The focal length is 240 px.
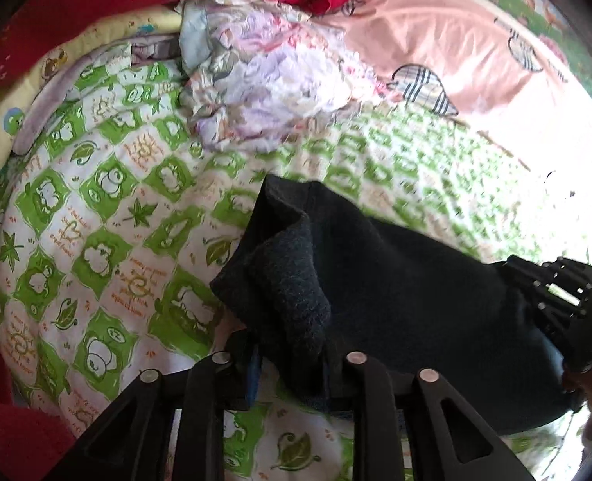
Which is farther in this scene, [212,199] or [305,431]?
[212,199]

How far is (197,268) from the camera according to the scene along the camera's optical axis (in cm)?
13.8

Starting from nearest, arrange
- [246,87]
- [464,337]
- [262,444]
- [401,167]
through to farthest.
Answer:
[262,444] < [464,337] < [246,87] < [401,167]

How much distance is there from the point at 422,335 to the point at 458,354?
0.117 ft

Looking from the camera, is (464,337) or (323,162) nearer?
(464,337)

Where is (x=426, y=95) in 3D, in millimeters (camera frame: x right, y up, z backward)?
(307, 342, -427)

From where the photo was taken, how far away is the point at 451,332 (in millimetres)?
127

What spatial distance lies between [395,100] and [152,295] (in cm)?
55.3

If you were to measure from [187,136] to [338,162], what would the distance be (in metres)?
0.17

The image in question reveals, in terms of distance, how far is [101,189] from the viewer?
5.53 inches

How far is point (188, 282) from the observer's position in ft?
0.43

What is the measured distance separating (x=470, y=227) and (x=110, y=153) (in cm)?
38.9

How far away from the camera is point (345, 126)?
322mm

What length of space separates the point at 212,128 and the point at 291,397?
0.785ft

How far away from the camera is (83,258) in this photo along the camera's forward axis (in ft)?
0.39

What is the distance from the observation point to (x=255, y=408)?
9.9 centimetres

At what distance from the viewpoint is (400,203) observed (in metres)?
0.24

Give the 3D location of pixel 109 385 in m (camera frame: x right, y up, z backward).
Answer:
(-0.102, -0.079, -0.083)

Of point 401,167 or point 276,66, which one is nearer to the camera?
point 276,66

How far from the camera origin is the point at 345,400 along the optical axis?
6.1 centimetres

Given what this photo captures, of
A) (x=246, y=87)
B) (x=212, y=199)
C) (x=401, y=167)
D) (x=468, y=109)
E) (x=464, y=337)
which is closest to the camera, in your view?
(x=464, y=337)

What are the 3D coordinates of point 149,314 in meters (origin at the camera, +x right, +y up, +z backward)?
(-0.083, -0.041, -0.114)

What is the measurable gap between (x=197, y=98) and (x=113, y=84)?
10.1cm
